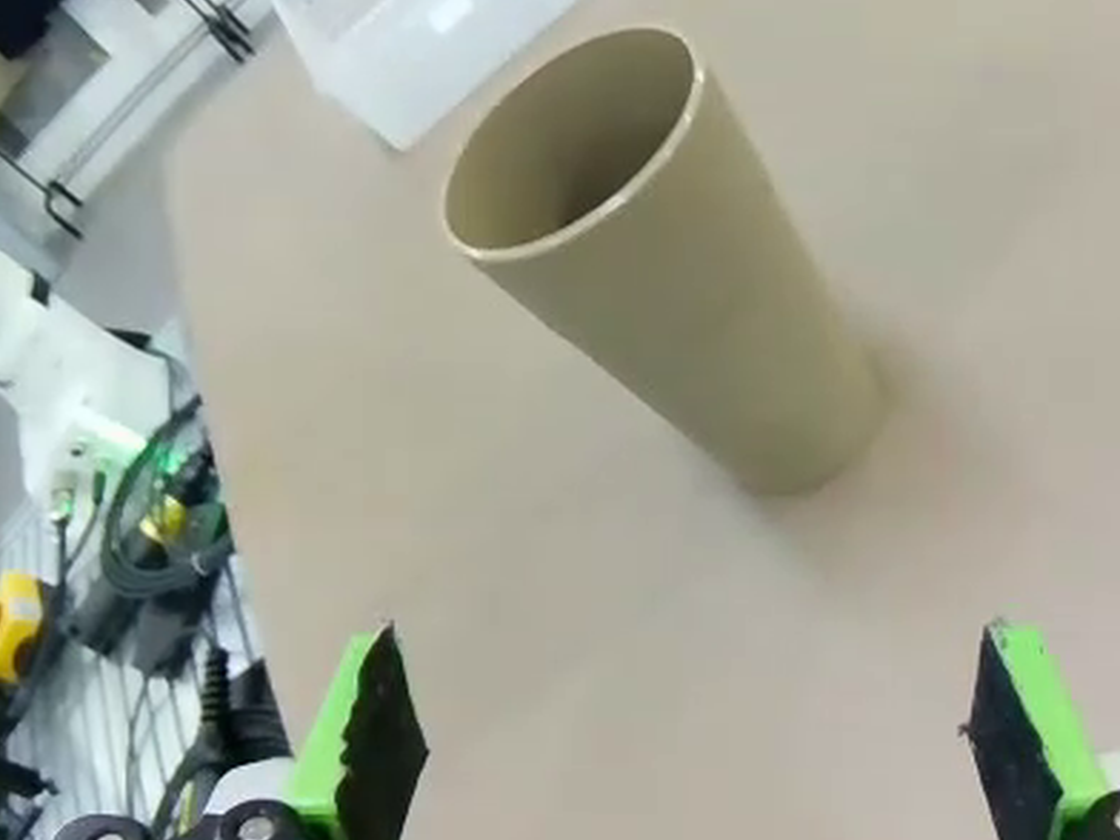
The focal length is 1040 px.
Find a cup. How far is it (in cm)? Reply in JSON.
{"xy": [652, 252], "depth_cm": 25.9}
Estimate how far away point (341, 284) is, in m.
0.61
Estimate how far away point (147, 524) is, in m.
0.79
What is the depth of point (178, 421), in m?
0.86
